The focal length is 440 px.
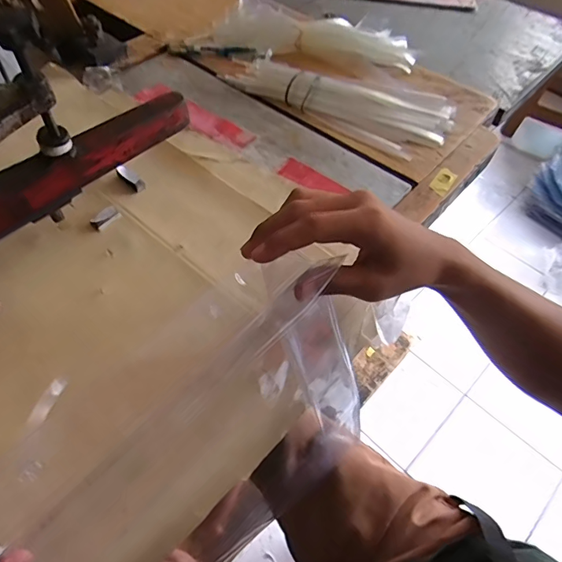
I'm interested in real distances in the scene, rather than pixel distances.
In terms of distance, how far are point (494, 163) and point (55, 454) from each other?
7.736 feet

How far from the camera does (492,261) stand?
180.3cm

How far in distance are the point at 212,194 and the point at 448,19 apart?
2.128 ft

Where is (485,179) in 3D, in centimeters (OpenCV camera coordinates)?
(95.9, -47.5, 203.9)

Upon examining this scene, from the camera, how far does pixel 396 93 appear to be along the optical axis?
55.7cm

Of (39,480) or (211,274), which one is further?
(211,274)

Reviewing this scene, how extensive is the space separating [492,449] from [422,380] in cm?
28.9

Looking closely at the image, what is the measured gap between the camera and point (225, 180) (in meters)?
0.456

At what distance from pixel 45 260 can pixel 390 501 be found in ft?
1.354

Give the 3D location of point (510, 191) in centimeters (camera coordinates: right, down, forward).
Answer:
(105.9, -41.1, 200.7)

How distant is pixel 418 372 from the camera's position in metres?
1.410

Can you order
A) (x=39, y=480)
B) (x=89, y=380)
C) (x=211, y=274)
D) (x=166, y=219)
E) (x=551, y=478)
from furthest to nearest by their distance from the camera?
(x=551, y=478), (x=166, y=219), (x=211, y=274), (x=89, y=380), (x=39, y=480)

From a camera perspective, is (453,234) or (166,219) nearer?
(166,219)

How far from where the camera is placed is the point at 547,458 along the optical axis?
4.188ft

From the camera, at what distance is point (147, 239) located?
40.4 cm

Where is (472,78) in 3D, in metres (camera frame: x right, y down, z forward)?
(0.297, -0.315, 0.676)

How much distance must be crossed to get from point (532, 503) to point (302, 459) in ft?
3.899

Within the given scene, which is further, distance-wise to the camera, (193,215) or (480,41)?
(480,41)

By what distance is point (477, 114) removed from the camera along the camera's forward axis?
0.563 m

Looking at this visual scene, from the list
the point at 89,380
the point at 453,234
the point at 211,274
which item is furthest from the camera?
the point at 453,234

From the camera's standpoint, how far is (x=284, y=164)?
0.481 metres

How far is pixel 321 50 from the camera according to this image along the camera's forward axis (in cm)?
61.9

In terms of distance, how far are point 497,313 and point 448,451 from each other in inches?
48.54
